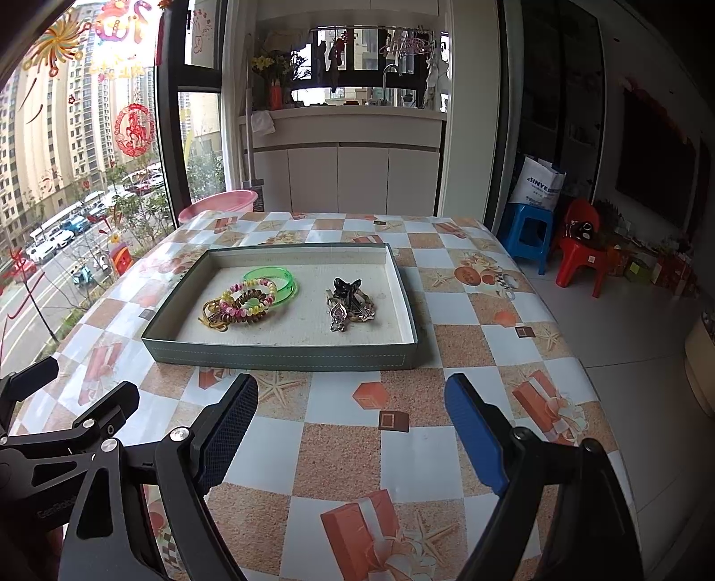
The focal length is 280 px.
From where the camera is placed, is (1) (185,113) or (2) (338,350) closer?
(2) (338,350)

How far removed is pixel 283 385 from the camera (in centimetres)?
24.4

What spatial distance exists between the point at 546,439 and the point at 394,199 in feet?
5.051

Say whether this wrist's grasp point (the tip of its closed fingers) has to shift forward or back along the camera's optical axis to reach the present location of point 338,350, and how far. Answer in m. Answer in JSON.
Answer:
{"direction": "forward", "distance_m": 0.109}

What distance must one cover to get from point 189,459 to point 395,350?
200 mm

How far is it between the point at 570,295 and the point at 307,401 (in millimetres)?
1819

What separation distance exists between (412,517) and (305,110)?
5.343ft

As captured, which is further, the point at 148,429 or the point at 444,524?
the point at 148,429

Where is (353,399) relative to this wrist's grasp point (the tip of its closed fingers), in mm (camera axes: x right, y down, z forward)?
(2, 47, 105)

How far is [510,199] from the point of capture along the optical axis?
4.444 feet

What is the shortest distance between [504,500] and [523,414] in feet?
0.694

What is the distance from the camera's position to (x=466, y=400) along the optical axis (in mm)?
92

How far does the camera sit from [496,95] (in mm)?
943

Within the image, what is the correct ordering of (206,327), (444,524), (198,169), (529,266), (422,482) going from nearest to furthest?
(444,524) → (422,482) → (206,327) → (198,169) → (529,266)

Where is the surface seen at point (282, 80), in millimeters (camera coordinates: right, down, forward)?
(-417, -1391, 1239)

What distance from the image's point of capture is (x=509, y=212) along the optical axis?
1.398 m

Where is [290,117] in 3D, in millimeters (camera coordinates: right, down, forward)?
(-331, -1039, 1234)

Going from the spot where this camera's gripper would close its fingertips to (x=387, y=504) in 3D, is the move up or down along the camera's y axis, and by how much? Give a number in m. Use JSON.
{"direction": "down", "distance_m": 0.106}

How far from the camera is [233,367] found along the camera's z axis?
0.837 feet

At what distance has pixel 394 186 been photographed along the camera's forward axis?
1.473 m

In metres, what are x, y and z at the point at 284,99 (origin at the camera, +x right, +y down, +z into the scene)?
(-0.404, -1.266, 1.306)

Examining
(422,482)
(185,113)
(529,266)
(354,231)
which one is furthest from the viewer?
(529,266)

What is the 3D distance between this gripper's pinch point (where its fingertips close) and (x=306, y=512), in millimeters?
117

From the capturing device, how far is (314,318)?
31.4 cm

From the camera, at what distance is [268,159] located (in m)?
1.401

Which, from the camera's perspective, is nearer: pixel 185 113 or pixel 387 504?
pixel 387 504

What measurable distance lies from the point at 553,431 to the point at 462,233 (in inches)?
17.32
